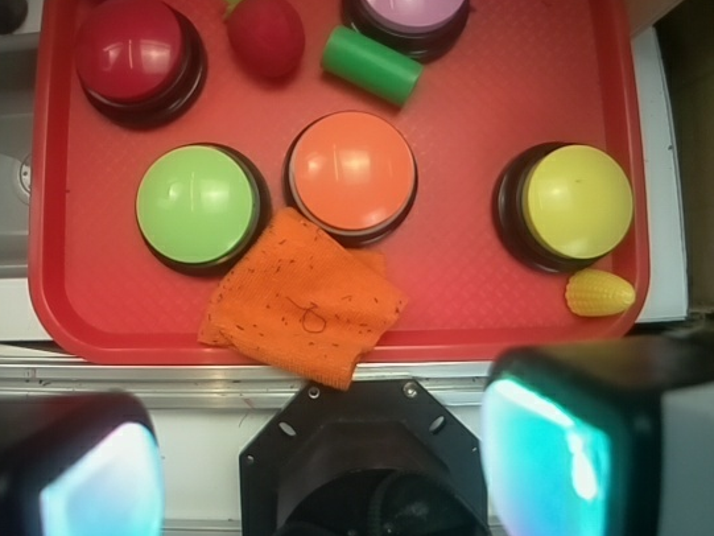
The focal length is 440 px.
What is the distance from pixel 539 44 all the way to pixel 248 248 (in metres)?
0.254

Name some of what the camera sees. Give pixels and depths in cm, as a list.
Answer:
- red tray [477, 73]: 30.6 cm
- small fuzzy red plush fruit [264, 33]: 25.9 cm
- red button [129, 49]: 25.1 cm

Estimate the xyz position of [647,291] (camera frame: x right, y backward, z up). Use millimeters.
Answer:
(198, -299, -16)

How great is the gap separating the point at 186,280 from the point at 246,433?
0.353ft

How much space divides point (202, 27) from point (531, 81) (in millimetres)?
235

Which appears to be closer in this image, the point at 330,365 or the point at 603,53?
the point at 330,365

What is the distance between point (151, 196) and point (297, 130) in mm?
105

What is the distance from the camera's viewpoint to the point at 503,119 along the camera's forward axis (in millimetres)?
307

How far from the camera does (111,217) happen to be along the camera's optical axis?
0.909 feet

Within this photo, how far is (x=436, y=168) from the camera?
0.985 ft

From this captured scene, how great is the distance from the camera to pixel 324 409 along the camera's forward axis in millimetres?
265

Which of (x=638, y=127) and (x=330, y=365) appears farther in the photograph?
(x=638, y=127)

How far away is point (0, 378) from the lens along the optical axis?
26.4 cm

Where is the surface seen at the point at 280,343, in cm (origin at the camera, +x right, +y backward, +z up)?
(-4.5, -25.7, -4.5)

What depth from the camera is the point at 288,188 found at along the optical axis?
0.905 ft

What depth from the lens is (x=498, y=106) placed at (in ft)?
1.007

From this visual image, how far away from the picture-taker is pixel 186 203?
10.01 inches
